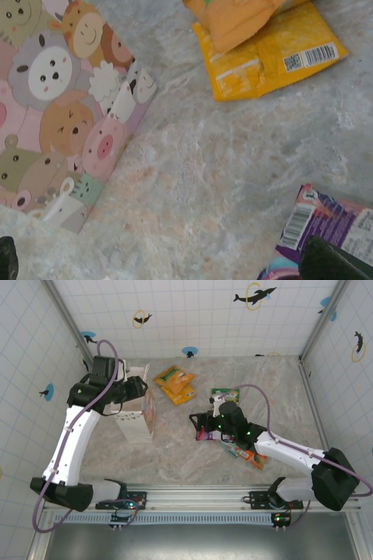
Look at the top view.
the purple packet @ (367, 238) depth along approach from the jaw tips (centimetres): 7
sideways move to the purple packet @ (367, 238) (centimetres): right by 13
